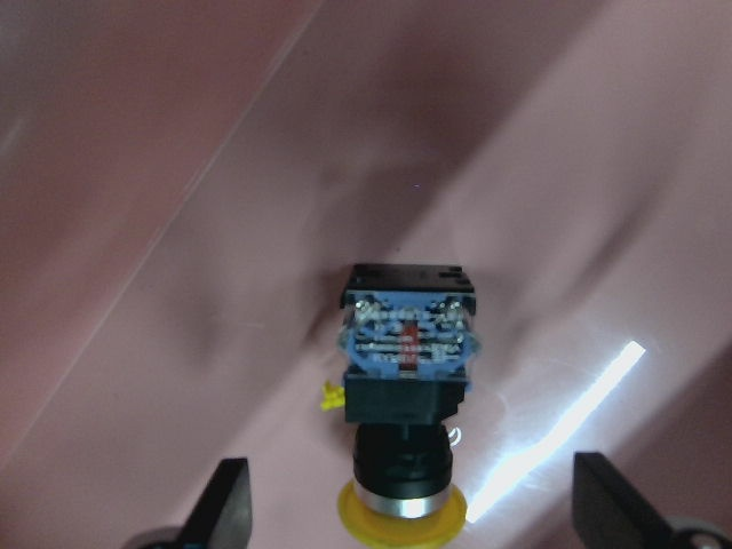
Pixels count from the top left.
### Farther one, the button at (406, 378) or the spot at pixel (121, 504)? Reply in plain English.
Looking at the button at (406, 378) and the spot at pixel (121, 504), the one further back is the spot at pixel (121, 504).

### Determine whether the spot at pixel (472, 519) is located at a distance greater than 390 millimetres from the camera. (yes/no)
no

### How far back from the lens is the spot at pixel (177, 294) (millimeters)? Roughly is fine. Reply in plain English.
The distance from the camera to the spot at pixel (177, 294) is 165 millimetres.

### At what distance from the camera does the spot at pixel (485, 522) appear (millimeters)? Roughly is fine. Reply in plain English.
The camera's distance to the spot at pixel (485, 522) comes out to 184 millimetres.

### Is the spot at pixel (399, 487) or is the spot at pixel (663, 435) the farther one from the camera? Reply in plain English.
Of the spot at pixel (399, 487) and the spot at pixel (663, 435), the one sitting further away is the spot at pixel (663, 435).

